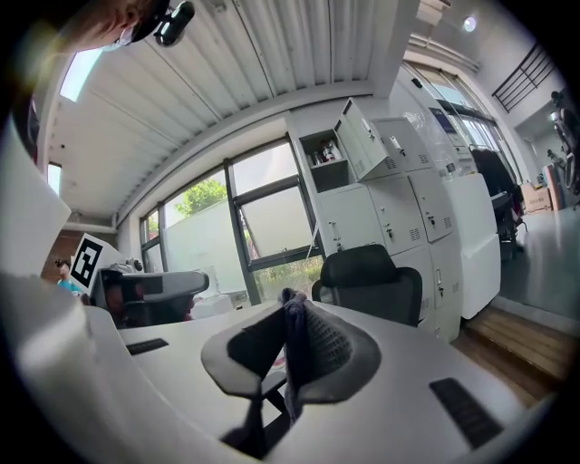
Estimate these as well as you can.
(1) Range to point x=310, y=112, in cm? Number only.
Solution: 134.4
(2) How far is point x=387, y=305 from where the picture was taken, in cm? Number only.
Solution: 49.4
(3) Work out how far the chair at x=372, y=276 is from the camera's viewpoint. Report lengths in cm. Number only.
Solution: 55.0
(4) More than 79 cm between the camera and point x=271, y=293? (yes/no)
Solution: Yes.
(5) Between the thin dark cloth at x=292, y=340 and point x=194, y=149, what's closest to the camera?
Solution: thin dark cloth at x=292, y=340
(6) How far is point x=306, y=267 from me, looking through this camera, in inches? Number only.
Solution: 61.3
